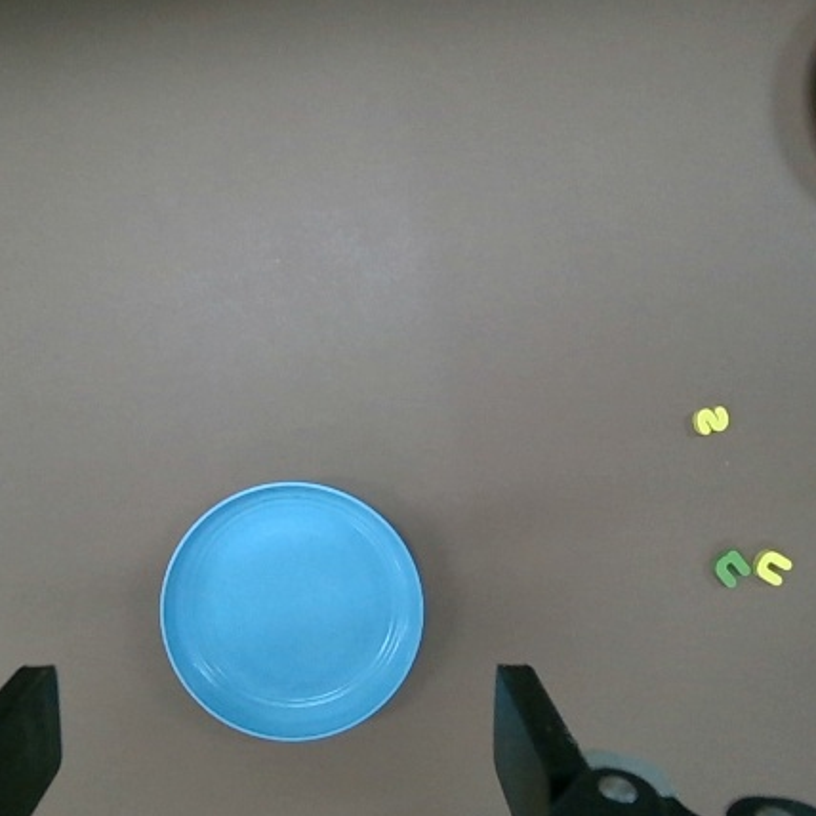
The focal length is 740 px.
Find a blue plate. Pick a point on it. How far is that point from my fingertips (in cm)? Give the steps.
Where the fingertips would meet: at (279, 680), depth ~ 16.4 cm
Blue plate: at (292, 588), depth ~ 57.1 cm
Forward = object depth - fingertip depth = 57.1 - 16.4 = 40.7 cm
Right of the fingertips ~ -1.6 cm
Down from the fingertips ~ 8.2 cm
Distance = sqrt(forward**2 + right**2 + down**2) = sqrt(40.7**2 + (-1.6)**2 + 8.2**2) = 41.5 cm
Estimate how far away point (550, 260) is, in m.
0.57
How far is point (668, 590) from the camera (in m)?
0.58
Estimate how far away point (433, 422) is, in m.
0.57
